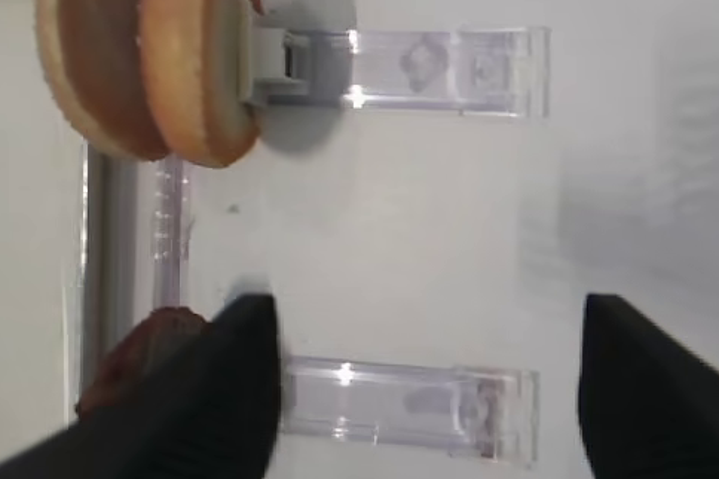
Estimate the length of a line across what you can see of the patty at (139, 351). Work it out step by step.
Real size ≈ 5.5 cm
Endpoints: (76, 406), (189, 310)
Size in pixels = √((189 - 76)² + (406 - 310)²) = 148 px
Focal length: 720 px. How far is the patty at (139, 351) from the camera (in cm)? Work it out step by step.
Depth = focal length · real size / size in pixels = 720 · 5.5 / 148 = 26.8 cm
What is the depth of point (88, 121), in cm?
25.2
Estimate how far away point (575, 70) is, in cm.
30.6
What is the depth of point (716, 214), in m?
0.30
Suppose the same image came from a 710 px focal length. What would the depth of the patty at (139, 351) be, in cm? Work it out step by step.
Depth = focal length · real size / size in pixels = 710 · 5.5 / 148 = 26.4 cm
